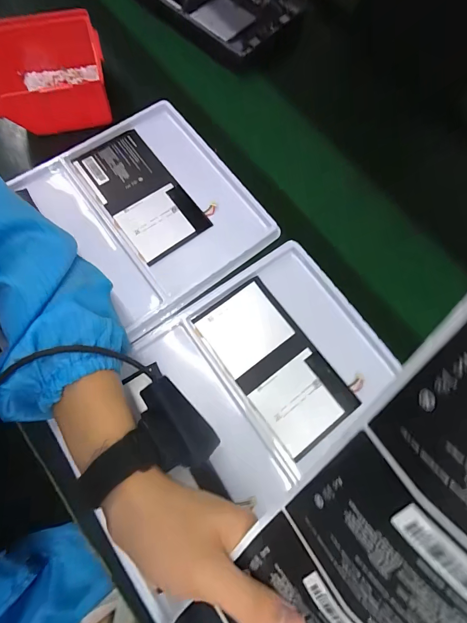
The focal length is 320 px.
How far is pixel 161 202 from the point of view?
1.247 ft

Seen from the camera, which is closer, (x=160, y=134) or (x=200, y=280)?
(x=200, y=280)

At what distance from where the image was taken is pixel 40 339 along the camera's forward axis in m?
0.229

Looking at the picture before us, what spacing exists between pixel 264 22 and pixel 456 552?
24.07 inches

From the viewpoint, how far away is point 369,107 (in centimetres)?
59.4

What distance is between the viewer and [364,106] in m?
0.592

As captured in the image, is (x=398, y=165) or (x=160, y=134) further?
(x=398, y=165)

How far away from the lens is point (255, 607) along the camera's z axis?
183mm

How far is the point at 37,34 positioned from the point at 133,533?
0.538 m

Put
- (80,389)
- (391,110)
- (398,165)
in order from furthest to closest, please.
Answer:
(398,165) > (391,110) > (80,389)

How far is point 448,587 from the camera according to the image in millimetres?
126

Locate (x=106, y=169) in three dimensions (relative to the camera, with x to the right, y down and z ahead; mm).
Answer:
(-160, -178, 382)

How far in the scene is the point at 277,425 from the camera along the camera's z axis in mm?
325

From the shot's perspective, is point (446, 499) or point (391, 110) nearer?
point (446, 499)

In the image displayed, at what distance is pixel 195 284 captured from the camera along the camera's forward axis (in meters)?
0.354

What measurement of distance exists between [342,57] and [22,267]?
58.5 centimetres

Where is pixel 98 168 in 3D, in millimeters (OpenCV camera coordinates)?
(-169, -179, 383)

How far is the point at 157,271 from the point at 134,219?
74 millimetres

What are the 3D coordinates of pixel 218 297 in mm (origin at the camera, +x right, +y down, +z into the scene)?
(-18, -16, 351)

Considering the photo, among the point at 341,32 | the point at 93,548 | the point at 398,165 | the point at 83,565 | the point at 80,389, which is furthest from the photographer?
the point at 398,165

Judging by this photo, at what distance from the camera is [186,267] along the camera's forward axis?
360 mm

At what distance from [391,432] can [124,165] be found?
15.67 inches

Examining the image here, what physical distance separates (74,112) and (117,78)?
0.430ft
